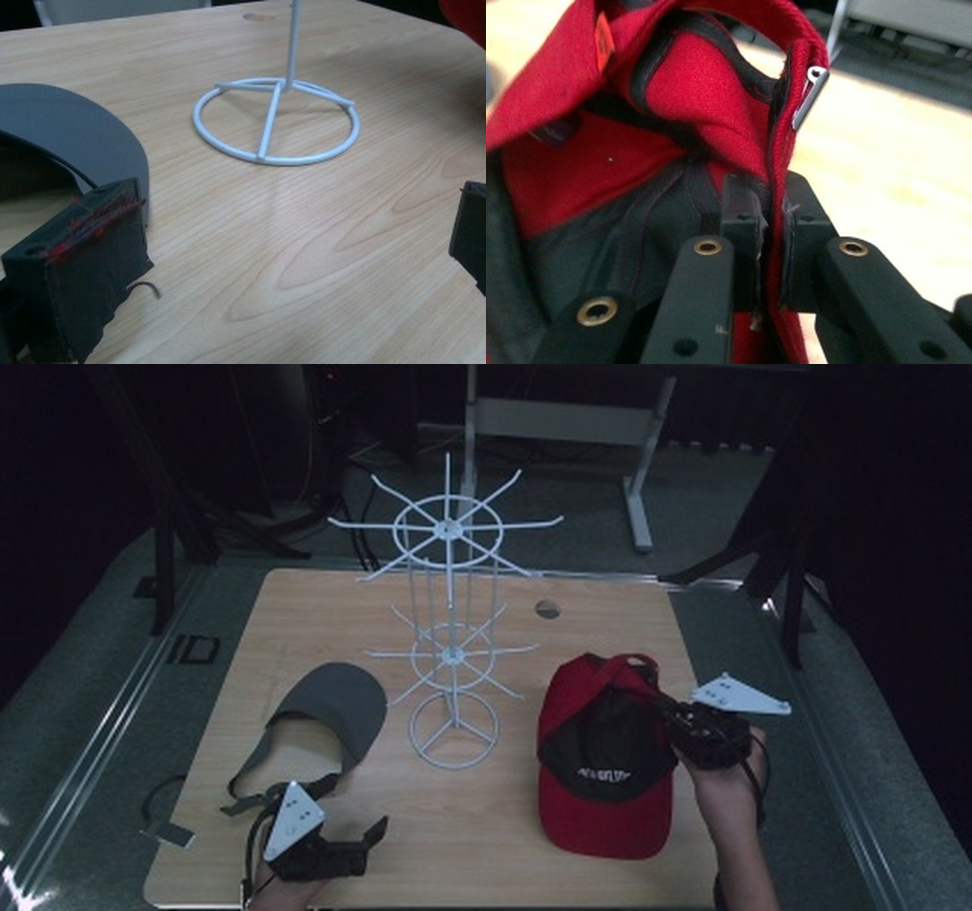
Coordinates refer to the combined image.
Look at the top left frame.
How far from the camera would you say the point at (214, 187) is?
21.1 cm

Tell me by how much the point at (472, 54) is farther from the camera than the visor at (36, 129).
25.1 cm

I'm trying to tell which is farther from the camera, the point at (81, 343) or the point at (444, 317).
the point at (444, 317)

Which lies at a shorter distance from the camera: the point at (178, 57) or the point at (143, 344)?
the point at (143, 344)

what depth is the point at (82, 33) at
43.3 cm

